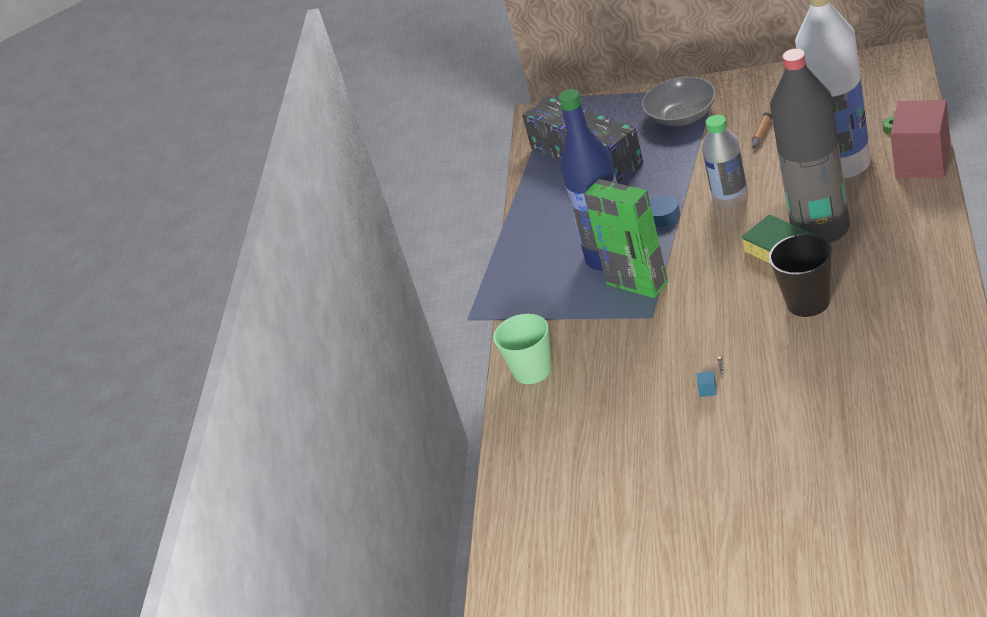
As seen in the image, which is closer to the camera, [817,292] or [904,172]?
[817,292]

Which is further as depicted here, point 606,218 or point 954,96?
point 954,96

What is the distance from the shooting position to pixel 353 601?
2803 millimetres

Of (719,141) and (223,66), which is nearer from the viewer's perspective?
(719,141)

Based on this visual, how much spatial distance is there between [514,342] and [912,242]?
60.3cm

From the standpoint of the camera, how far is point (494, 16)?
5029 millimetres

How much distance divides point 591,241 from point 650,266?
0.119 metres

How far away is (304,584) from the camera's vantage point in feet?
8.475

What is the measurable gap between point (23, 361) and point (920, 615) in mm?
2756

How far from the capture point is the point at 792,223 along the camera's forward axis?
2.679 metres

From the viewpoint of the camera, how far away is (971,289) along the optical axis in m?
2.520

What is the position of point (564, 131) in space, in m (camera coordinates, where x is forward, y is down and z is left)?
(2.929, -0.290, -0.116)

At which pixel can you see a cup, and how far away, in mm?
(803,273), 2490 mm

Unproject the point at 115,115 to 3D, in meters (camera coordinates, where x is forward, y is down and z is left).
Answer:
(5.114, -0.552, 1.081)

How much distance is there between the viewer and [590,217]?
2632mm

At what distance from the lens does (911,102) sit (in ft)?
9.003

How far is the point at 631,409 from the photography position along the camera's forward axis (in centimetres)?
249.8

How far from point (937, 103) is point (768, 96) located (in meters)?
0.346

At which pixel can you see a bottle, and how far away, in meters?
(840, 78), 2.663 meters
